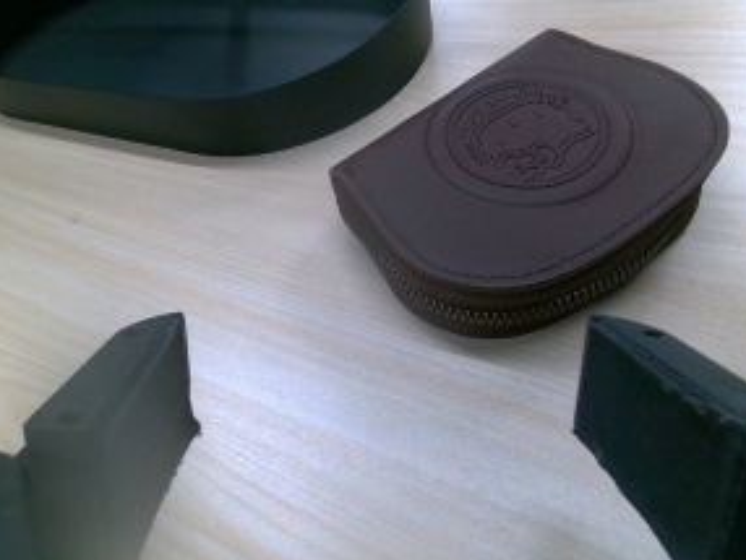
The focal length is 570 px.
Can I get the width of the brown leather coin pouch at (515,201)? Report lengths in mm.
108
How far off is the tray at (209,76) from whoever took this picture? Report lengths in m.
0.291
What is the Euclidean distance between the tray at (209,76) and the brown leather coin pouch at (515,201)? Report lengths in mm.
196
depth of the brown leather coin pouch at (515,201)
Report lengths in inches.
6.3
